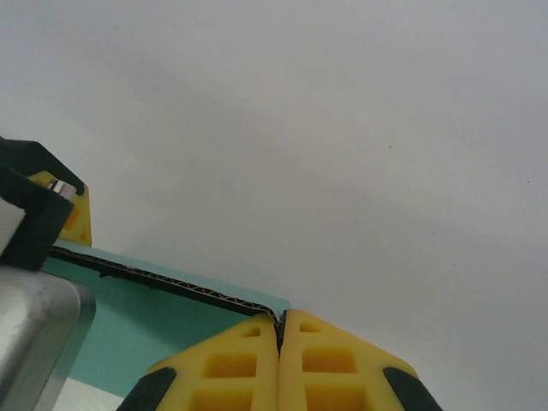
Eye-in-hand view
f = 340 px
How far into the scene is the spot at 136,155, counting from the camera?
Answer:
10.8 inches
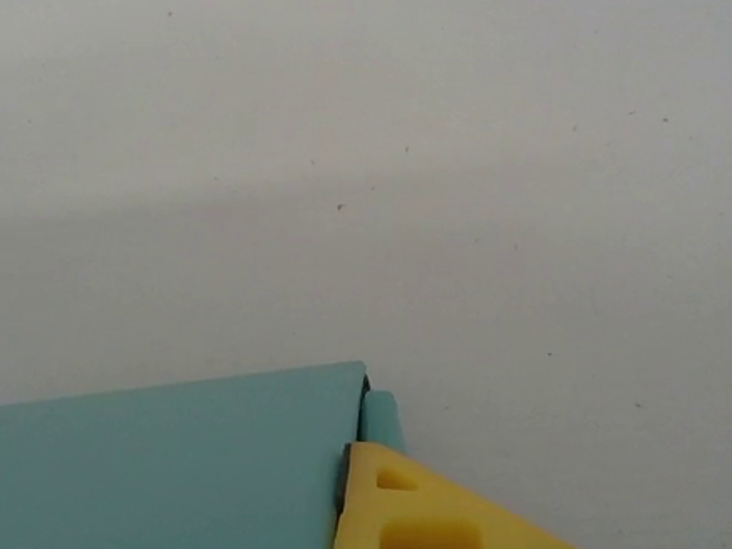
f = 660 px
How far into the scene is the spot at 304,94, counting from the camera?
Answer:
8.5 inches
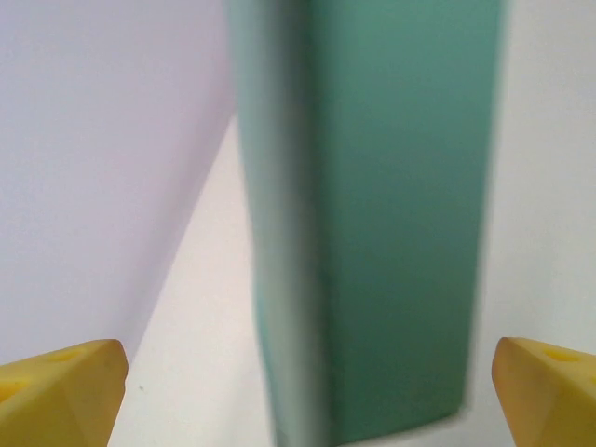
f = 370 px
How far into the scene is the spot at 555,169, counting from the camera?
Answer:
8.3 inches
